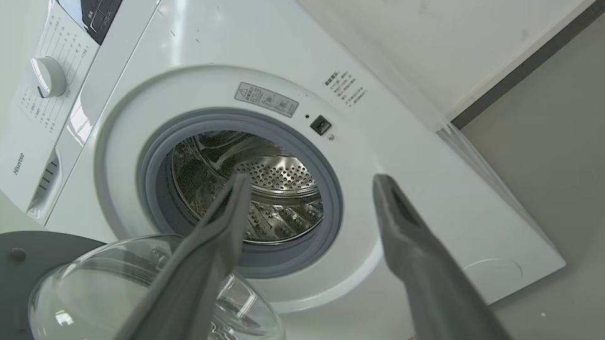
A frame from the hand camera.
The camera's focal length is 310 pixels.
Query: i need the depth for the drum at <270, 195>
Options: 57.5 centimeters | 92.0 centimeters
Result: 92.0 centimeters
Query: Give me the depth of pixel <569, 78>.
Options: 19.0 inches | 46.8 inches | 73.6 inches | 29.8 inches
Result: 29.8 inches
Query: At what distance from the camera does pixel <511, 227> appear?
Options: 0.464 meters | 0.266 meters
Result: 0.464 meters
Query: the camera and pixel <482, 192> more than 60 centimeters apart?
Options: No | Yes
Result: No
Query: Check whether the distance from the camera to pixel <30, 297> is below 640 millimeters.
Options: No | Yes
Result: Yes
